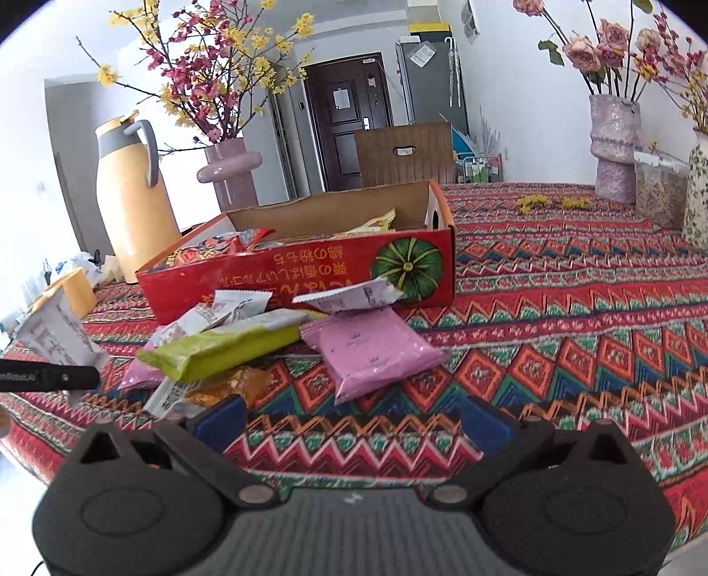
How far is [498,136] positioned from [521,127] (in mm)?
483

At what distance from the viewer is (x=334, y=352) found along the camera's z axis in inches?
8.42

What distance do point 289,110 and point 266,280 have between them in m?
4.19

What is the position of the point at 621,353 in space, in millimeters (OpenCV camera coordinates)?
(194, 24, 180)

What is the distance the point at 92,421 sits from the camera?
0.693ft

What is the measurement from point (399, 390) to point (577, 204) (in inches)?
20.91

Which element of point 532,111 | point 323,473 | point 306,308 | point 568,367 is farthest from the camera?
point 532,111

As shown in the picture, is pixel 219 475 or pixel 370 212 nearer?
pixel 219 475

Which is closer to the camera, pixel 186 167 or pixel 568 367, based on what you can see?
pixel 568 367

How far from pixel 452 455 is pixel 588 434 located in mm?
96

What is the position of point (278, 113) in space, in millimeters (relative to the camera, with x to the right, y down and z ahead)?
(-914, -2456, 3294)

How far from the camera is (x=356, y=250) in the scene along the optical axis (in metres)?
0.25

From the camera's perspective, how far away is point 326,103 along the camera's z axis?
4021mm

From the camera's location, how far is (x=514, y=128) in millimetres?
1435

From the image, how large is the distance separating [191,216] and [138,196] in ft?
9.41

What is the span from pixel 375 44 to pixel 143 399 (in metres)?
4.89

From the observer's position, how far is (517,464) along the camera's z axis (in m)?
0.06

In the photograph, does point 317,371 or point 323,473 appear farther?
point 317,371

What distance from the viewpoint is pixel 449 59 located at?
7.376 ft

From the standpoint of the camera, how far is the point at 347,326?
23.6 cm

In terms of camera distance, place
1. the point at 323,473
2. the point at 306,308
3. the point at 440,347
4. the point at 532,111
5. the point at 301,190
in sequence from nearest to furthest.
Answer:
the point at 323,473
the point at 440,347
the point at 306,308
the point at 532,111
the point at 301,190

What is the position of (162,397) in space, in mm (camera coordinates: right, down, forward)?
(-135, 54, 198)

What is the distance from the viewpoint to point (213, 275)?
0.938 ft
